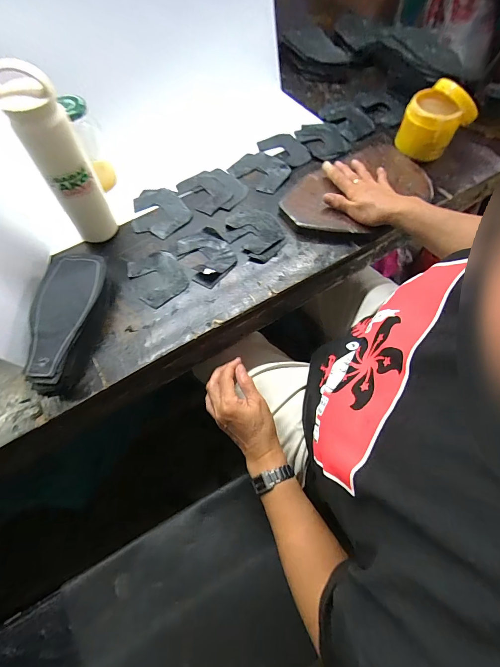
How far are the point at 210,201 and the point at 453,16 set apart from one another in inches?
64.25

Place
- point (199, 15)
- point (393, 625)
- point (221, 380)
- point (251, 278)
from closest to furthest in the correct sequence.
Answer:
point (393, 625) < point (221, 380) < point (251, 278) < point (199, 15)

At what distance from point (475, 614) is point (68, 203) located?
58.6 centimetres

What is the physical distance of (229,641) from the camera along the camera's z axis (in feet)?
1.64

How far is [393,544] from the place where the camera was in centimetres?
19.0

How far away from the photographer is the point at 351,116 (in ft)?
2.23

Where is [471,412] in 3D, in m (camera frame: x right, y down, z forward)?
(0.127, 0.045, 0.192)

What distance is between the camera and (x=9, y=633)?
0.50 metres

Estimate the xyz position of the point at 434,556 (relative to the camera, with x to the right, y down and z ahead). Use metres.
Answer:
(0.093, 0.113, 0.170)

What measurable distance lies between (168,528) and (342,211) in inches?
23.74

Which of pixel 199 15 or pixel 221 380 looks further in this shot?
pixel 199 15

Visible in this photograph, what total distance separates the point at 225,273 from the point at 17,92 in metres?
0.32

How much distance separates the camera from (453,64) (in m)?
0.64

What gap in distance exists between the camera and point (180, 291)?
0.51 m

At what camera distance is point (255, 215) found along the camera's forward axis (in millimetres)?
580

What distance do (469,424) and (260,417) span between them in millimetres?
288

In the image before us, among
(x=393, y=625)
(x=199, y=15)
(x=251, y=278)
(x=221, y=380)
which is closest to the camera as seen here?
(x=393, y=625)

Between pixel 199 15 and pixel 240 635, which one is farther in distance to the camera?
pixel 199 15

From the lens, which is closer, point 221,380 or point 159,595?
point 221,380

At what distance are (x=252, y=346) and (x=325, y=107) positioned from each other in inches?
21.33

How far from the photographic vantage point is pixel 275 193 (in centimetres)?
61.1

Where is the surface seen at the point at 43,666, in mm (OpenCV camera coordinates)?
(-298, 482, 484)

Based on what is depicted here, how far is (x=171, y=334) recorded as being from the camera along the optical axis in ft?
1.58
